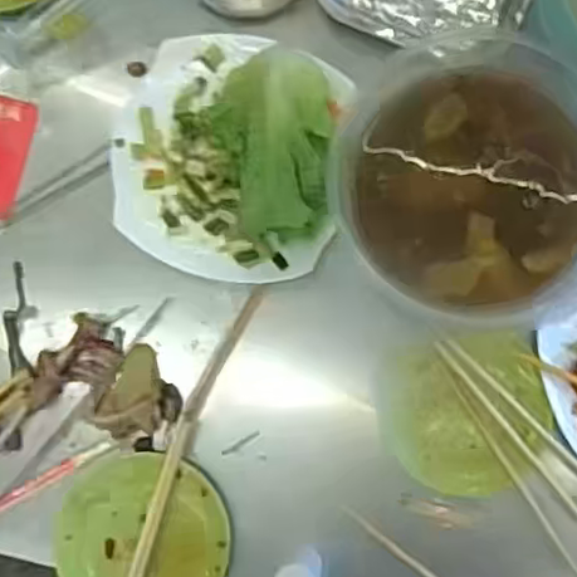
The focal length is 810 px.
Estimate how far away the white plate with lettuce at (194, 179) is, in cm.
73.2
